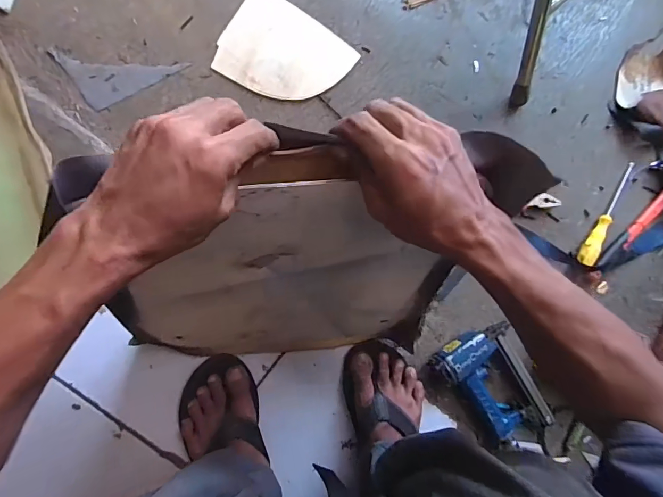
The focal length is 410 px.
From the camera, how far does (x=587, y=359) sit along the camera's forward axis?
0.307 metres

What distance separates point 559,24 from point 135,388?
0.907 metres

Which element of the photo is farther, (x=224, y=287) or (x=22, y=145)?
(x=22, y=145)

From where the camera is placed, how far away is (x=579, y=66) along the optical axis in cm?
72.1

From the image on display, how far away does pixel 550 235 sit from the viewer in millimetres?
698

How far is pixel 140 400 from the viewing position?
59.0 cm

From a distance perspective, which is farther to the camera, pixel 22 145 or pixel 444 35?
pixel 444 35

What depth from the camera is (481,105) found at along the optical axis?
69.5 cm

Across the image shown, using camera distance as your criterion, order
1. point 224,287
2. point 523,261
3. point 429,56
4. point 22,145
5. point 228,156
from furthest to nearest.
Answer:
point 429,56
point 22,145
point 224,287
point 523,261
point 228,156

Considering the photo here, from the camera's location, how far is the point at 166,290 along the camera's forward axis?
437 millimetres

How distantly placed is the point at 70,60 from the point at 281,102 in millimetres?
320

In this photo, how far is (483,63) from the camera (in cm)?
69.8

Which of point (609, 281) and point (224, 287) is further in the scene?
point (609, 281)

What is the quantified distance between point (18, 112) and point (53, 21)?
0.511 feet

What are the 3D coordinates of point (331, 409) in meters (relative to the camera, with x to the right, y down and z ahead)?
(0.000, 0.246, 0.631)

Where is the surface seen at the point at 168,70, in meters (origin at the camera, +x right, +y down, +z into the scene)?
(-0.254, -0.278, 0.646)

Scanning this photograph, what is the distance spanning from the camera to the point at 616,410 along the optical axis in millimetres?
309

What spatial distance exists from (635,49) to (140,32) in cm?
84.1

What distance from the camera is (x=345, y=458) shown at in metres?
0.625

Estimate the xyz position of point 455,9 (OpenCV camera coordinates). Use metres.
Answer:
(0.209, -0.403, 0.699)

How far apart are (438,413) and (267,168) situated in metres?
0.521

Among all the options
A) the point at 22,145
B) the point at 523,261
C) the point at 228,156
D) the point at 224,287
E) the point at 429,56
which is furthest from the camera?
the point at 429,56

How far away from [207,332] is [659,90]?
859 millimetres
